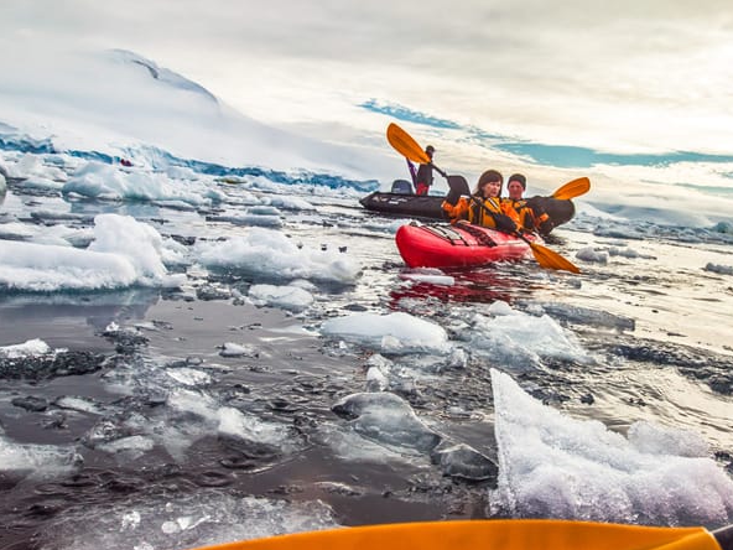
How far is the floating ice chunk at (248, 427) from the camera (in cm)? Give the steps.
Endpoints: (216, 415), (289, 441)
True size: about 32.1 cm
Size in the image = sqrt((289 - 216)^2 + (441 - 415)^2) = 77 px
Focal length: about 610 px
Distance = focal length * true size / size in the image = 610 * 32.1 / 77 = 254.3 cm
